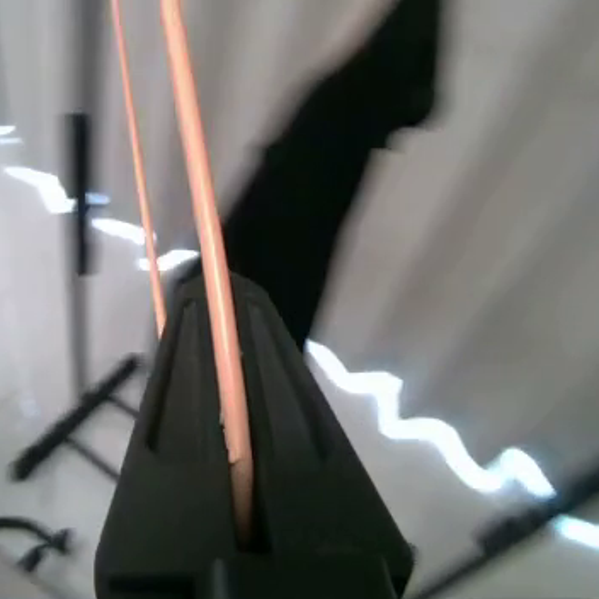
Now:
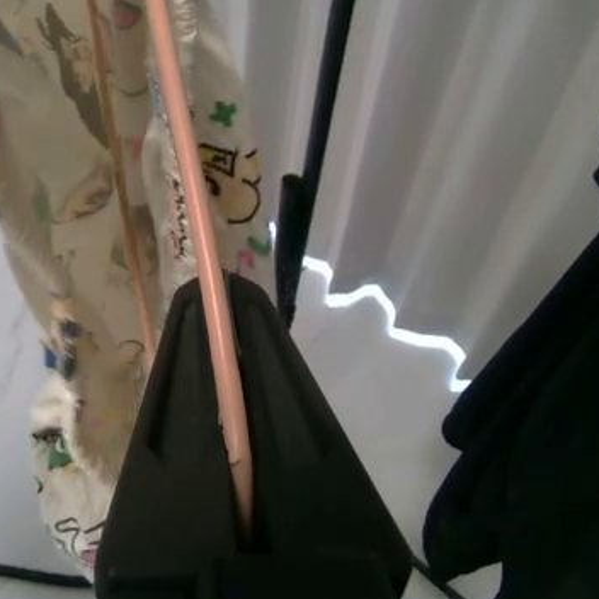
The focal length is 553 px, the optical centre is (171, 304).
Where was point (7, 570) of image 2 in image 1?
out of view
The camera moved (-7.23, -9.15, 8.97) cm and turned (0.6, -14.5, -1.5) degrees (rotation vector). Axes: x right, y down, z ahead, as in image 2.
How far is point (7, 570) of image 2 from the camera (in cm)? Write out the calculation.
In image 1: out of view, so can't triangulate
Estimated depth ≈ 107.9 cm
